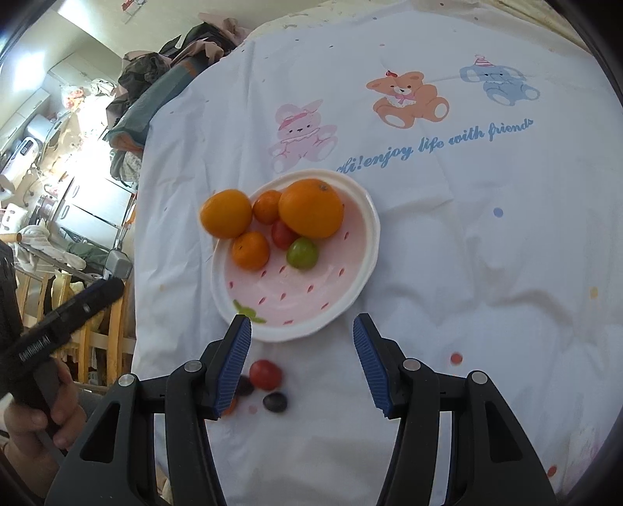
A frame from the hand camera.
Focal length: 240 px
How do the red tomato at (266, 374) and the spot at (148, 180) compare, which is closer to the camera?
The red tomato at (266, 374)
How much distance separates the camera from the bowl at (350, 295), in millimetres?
191mm
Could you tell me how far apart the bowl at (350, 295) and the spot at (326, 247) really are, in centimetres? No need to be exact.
7cm
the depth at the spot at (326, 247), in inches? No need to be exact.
10in
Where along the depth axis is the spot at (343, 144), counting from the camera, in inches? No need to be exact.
11in
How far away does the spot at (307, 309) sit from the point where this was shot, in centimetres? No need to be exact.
23cm
